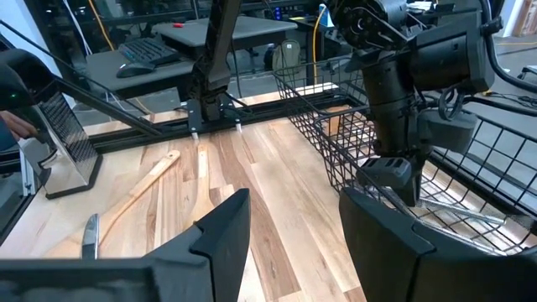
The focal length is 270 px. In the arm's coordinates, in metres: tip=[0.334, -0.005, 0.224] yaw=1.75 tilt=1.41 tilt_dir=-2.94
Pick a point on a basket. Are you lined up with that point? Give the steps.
Basket: at (478, 206)
Where the gripper would land if it went straight down: below the image
Error right in the image ~ 0.268 m
Error up in the image ~ 0.223 m
Image right, in the arm's axes = (cos(yaw), sin(yaw)) = (cos(1.75), sin(1.75)) = (-0.178, 0.984)
Image up, in the arm's axes = (-sin(yaw), cos(yaw)) = (-0.984, -0.178)
Move = error right * image right + error up * image up = 0.268 * (-0.178, 0.984) + 0.223 * (-0.984, -0.178) = (-0.267, 0.224) m
Target = tip + move = (0.334, -0.005) + (-0.267, 0.224) = (0.067, 0.219) m
Distance to move = sqrt((-0.267)**2 + 0.224**2) = 0.349 m
Lined up (within 0.02 m)? 0.349 >= 0.02, so no
